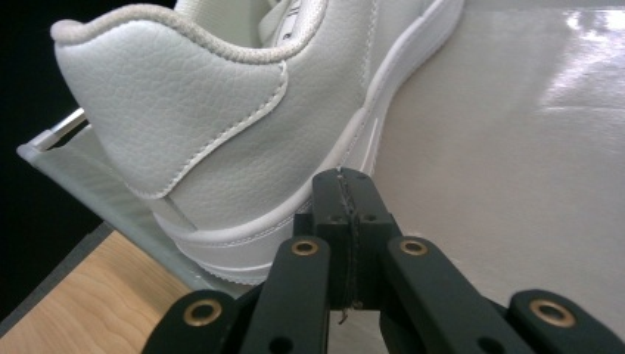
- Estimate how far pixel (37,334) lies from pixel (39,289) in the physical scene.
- 91.7 centimeters
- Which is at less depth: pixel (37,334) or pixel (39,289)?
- Pixel (37,334)
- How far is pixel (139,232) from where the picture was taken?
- 15.8 centimeters
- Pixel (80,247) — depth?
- 111.4 centimeters
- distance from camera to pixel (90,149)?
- 23.4 centimeters
